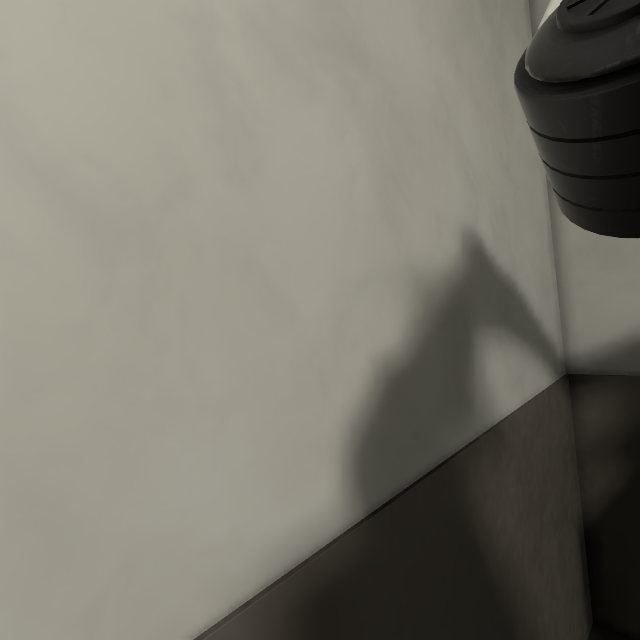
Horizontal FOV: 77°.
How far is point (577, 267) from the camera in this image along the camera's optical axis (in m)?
1.134

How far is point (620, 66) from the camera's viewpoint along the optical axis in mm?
151

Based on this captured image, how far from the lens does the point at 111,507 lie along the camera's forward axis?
0.291m

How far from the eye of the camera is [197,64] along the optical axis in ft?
1.203

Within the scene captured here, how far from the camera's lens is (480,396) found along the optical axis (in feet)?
2.459

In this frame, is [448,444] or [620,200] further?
[448,444]

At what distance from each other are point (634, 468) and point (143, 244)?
1.331 metres

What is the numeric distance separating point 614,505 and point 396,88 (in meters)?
1.234

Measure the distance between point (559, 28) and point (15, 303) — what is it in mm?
338

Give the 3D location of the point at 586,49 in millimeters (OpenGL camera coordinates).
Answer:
(108, 109, -161)

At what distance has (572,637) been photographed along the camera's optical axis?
1026 mm

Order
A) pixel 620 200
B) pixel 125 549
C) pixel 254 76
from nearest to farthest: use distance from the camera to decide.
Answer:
pixel 620 200 → pixel 125 549 → pixel 254 76

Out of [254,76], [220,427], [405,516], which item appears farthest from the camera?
[405,516]

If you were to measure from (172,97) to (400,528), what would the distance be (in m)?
0.557

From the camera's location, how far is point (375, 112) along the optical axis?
1.857 feet

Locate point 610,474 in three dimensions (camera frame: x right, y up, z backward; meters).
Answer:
(0.815, -0.433, -1.115)

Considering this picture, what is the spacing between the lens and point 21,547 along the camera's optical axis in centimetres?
25.3

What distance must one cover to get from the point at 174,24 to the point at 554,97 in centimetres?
33.7

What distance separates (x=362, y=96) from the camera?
0.546 m

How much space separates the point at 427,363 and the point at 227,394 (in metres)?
0.359

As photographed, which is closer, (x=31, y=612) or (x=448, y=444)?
(x=31, y=612)

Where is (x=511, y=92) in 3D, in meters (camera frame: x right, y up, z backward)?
(0.480, 0.571, -0.997)

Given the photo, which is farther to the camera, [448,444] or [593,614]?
[593,614]
